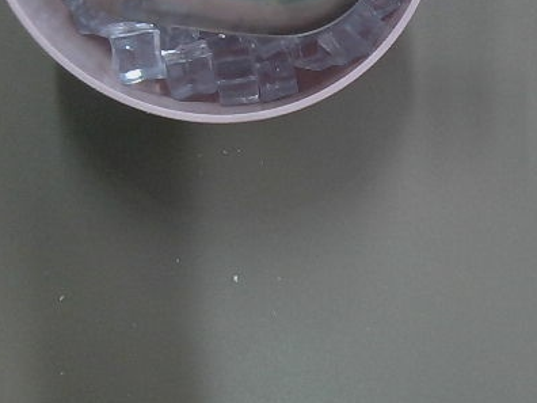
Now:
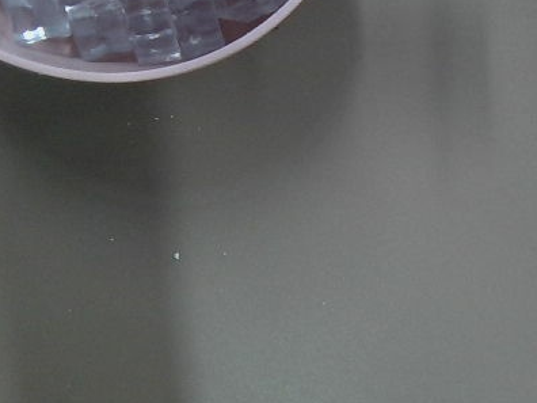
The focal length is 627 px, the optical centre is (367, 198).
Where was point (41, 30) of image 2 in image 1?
[140, 71]
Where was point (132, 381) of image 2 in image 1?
[186, 394]
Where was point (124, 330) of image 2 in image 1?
[182, 345]
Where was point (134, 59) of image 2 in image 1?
[217, 99]
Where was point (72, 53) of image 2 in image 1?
[162, 92]
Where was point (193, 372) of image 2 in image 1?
[243, 388]
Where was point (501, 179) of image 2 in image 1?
[534, 221]
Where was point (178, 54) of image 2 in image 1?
[256, 97]
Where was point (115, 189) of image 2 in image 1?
[183, 214]
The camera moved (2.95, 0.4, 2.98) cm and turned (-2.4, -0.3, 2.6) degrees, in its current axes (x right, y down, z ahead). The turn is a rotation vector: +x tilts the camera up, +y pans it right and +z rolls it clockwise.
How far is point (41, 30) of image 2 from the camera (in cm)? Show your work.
Match in image 1: (140, 71)
Lens distortion: small
Corrected for the turn = (140, 71) rotated by (2.4, 0.3, -2.6) degrees = (136, 54)
Parallax in x = 136 - 41 = 95 px
Pixels from centre = 136 - 367 = -231 px
Depth = (focal length * move right - pixels from centre * move ahead) / parallax = (627 * 2.95 - (-231) * 2.98) / 95 = (1849.65 - (-688.38)) / 95 = 2538.03 / 95 = 26.7 cm
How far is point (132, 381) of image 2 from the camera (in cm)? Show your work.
Match in image 1: (186, 394)
Lens distortion: small
Corrected for the turn = (186, 394) rotated by (2.4, 0.3, -2.6) degrees = (200, 373)
Parallax in x = 200 - 132 = 68 px
Pixels from centre = 200 - 367 = -167 px
Depth = (focal length * move right - pixels from centre * move ahead) / parallax = (627 * 2.95 - (-167) * 2.98) / 68 = (1849.65 - (-497.66)) / 68 = 2347.31 / 68 = 34.5 cm
